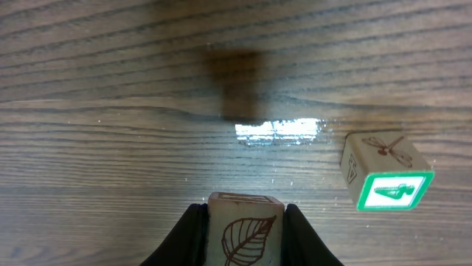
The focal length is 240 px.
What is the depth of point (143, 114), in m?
0.134
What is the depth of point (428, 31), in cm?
10.1
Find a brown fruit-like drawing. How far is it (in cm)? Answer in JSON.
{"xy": [243, 242], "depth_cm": 8.5}
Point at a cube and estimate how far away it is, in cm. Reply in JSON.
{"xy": [386, 169], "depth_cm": 11.0}
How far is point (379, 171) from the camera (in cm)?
11.0
